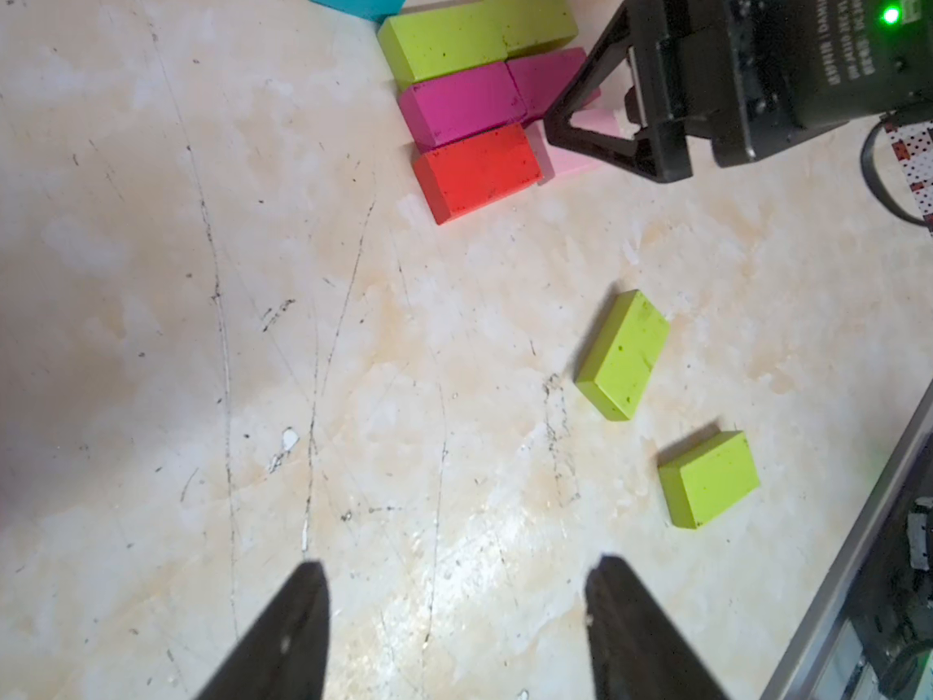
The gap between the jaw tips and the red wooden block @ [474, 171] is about 18.7 centimetres.
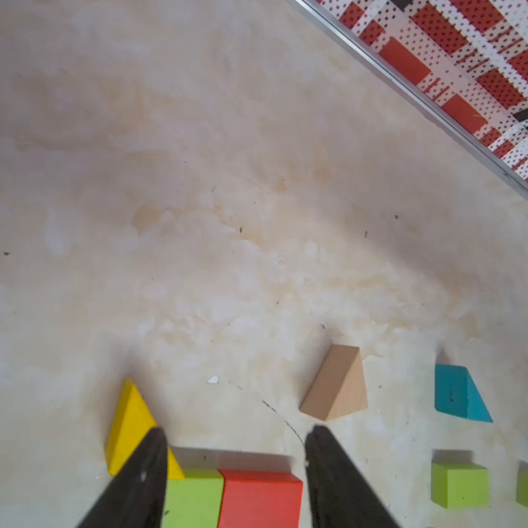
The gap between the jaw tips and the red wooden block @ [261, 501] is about 14.4 centimetres.
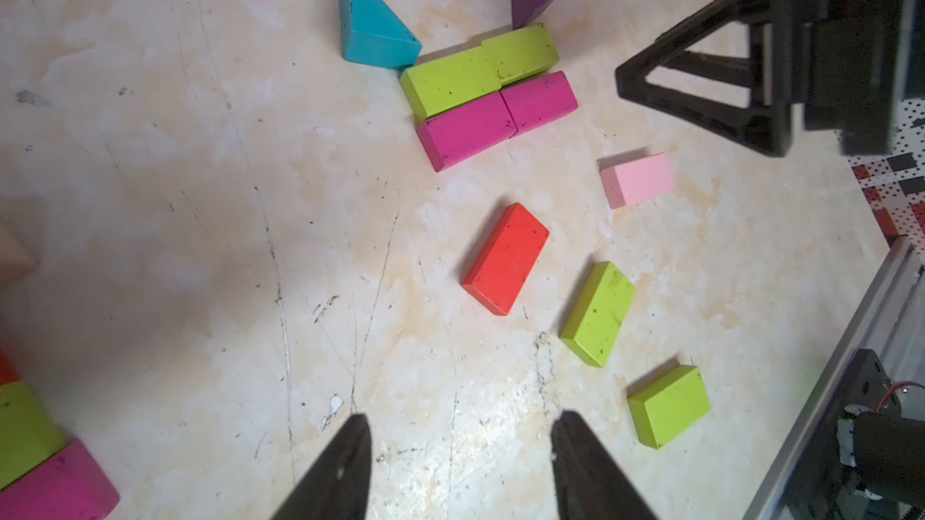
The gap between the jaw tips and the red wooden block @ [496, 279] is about 13.8 centimetres.
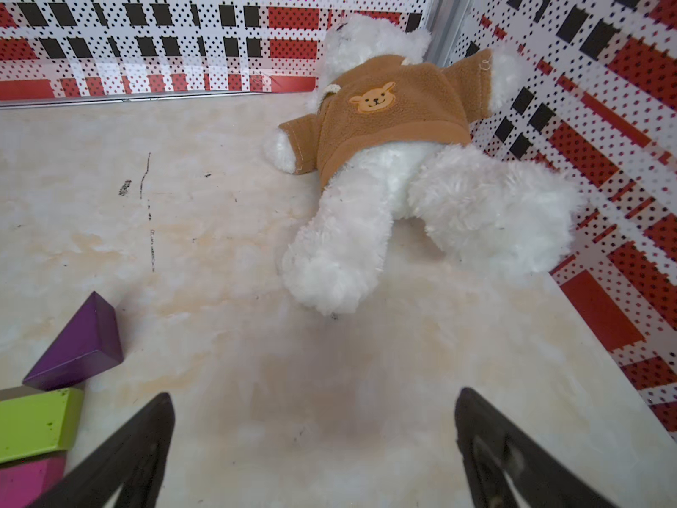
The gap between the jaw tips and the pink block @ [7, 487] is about 17.4 centimetres.
